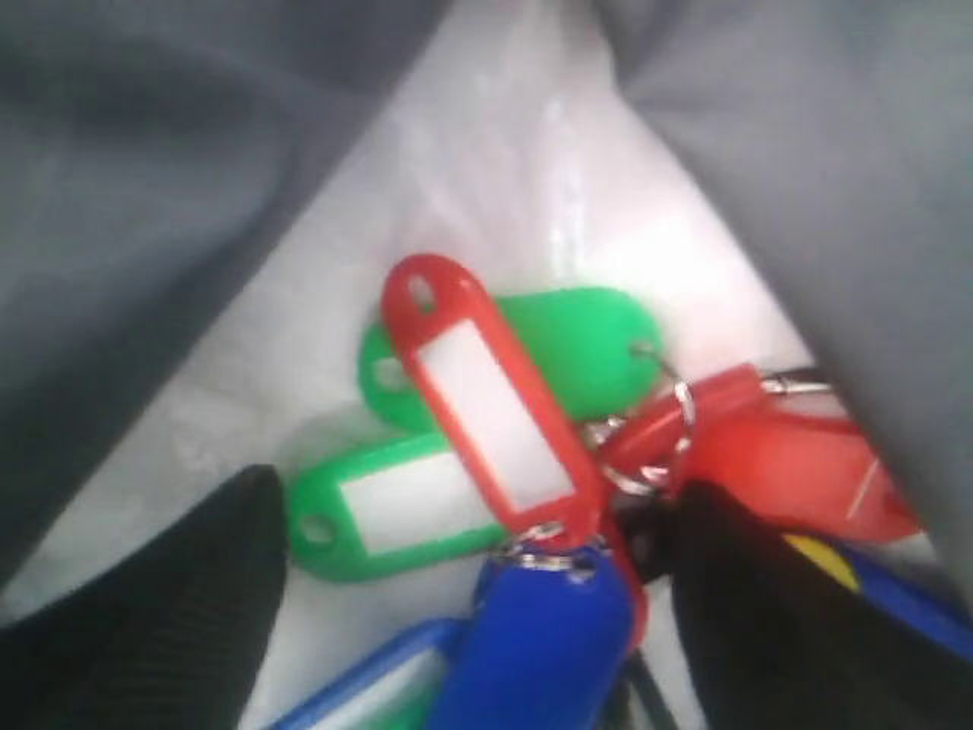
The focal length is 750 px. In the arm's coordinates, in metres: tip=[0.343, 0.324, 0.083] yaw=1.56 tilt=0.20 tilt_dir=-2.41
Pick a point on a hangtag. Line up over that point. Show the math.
Hangtag: at (535, 472)
Where the gripper would land: (481, 530)
Gap right in the picture ≈ 0.009 m
Gap up in the picture ≈ 0.012 m
Picture right, in the arm's axes = (cos(yaw), sin(yaw)) = (cos(1.56), sin(1.56)) = (0.011, 1.000)
Picture up, in the arm's axes = (-sin(yaw), cos(yaw)) = (-1.000, 0.011)
Move = gap right × picture right + gap up × picture up = 0.009 × (0.011, 1.000) + 0.012 × (-1.000, 0.011) = (-0.012, 0.009) m
Goal = tip + move = (0.343, 0.324) + (-0.012, 0.009) = (0.331, 0.333) m
Distance to move = √((-0.012)² + 0.009²) = 0.015 m
Lined up already (within 0.02 m)? 0.015 < 0.02, so yes
